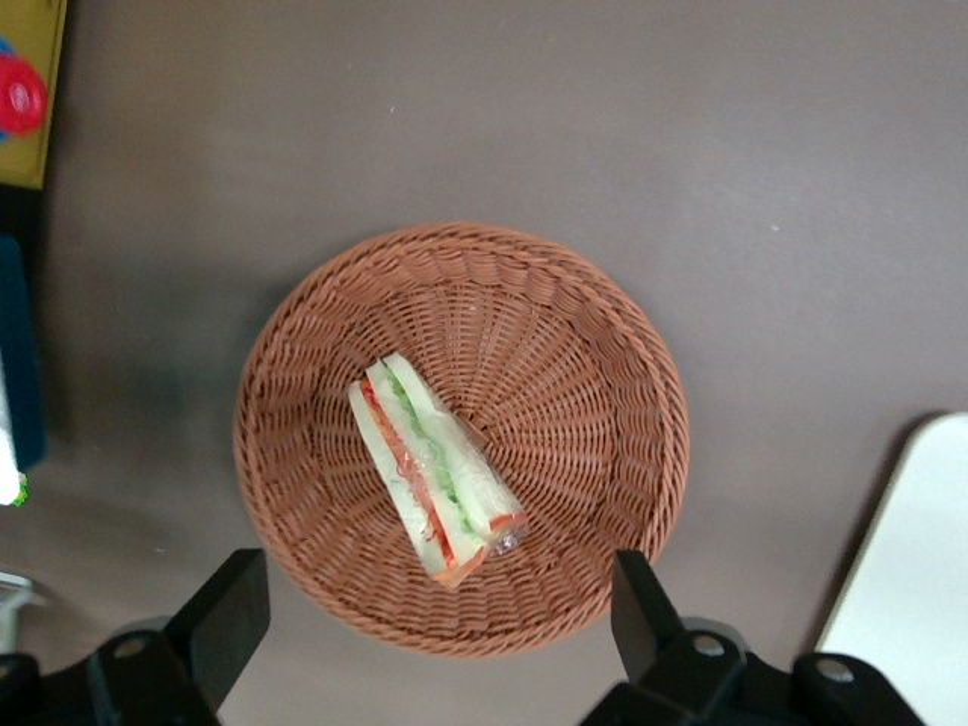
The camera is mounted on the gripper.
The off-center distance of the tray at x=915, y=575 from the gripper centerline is 0.331 m to the right.
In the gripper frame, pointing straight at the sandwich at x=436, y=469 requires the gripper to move down.
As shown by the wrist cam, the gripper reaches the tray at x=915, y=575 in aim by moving down.
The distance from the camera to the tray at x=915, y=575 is 0.434 m.
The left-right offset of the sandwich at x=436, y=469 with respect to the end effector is 0.017 m to the left.
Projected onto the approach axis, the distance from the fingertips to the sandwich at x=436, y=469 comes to 0.171 m.
